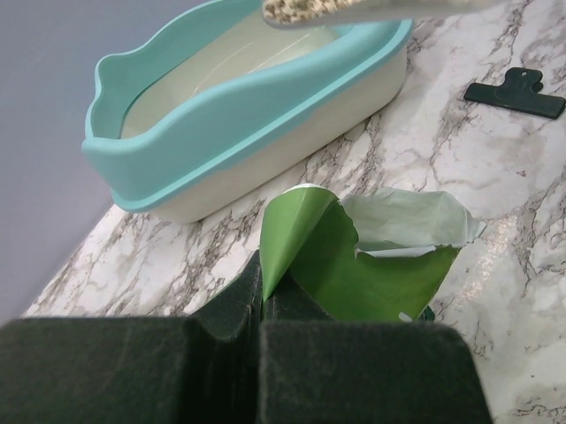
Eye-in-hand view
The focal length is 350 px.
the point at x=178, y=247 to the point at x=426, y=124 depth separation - 97 mm
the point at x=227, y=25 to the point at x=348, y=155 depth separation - 139 mm
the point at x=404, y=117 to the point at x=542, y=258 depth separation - 147 mm
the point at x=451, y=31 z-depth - 485 mm
